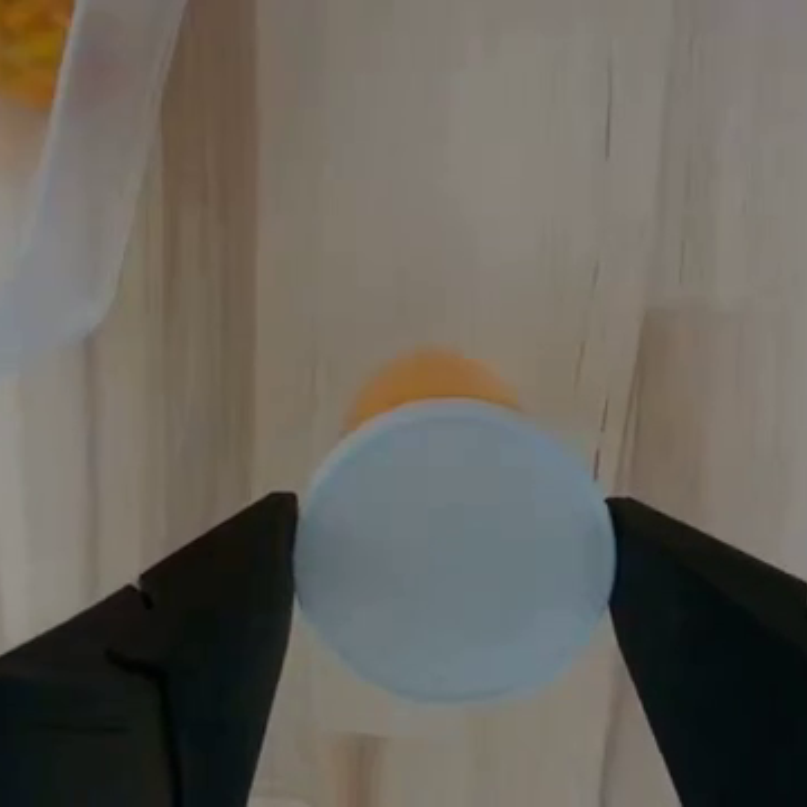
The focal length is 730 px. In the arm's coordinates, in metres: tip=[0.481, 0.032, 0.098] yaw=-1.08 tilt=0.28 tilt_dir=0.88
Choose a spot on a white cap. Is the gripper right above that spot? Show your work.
White cap: at (453, 550)
Spot straight below the gripper: (464, 537)
Offset right in the image ≈ -0.001 m
Offset up in the image ≈ 0.000 m
Image right, in the arm's axes = (cos(yaw), sin(yaw)) = (cos(-1.08), sin(-1.08)) = (0.471, -0.882)
Image up, in the arm's axes = (-sin(yaw), cos(yaw)) = (0.882, 0.471)
Move = offset right * image right + offset up * image up = -0.001 * (0.471, -0.882) + 0.000 * (0.882, 0.471) = (0.000, 0.001) m
New position = tip + move = (0.481, 0.032) + (0.000, 0.001) = (0.481, 0.033) m
Length of the move = sqrt(0.000^2 + 0.001^2) = 0.001 m
Lined up (within 0.02 m)? 0.001 < 0.02, so yes
